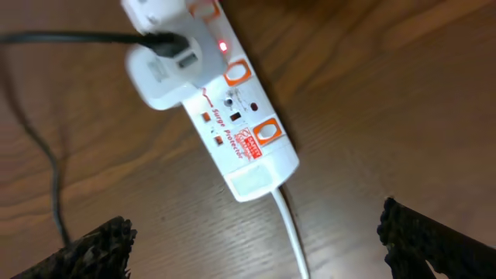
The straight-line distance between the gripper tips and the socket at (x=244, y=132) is 12.1 cm.
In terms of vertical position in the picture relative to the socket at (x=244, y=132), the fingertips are further down.
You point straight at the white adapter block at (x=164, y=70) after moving 5.7 cm left and 4.1 cm up.
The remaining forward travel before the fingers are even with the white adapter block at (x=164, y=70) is 10.5 cm.
